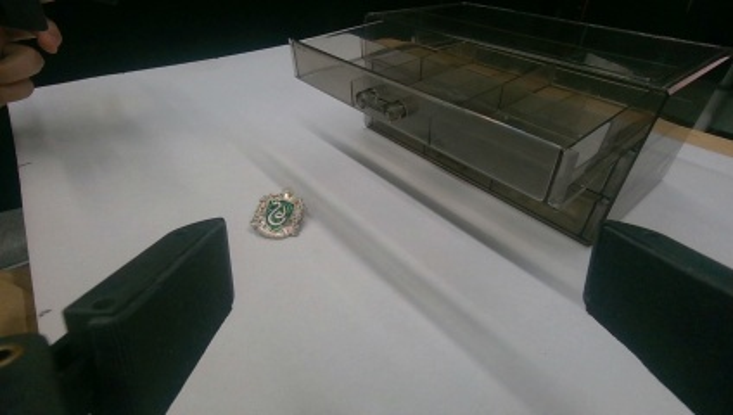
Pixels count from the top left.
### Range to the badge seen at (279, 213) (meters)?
0.255m.

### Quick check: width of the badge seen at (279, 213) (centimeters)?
3.3cm.

